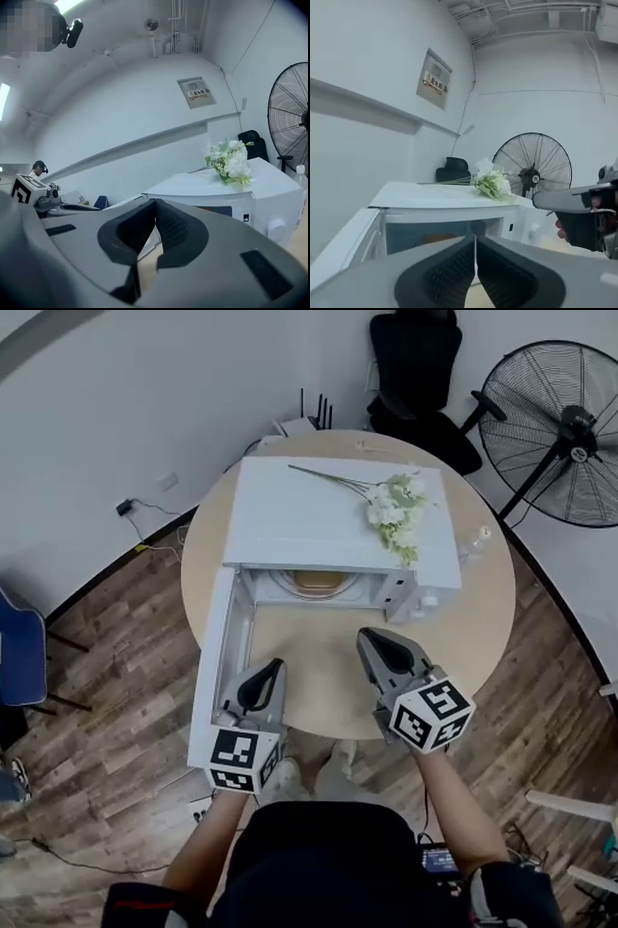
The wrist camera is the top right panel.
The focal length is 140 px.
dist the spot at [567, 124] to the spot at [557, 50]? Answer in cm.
108.2 centimetres
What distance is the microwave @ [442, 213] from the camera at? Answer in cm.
26.6 centimetres
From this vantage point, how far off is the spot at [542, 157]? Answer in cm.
110.5 centimetres
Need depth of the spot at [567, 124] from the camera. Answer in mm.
1354 millimetres
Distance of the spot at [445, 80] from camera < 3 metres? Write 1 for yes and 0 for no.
1
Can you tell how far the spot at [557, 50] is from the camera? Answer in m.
1.450 metres
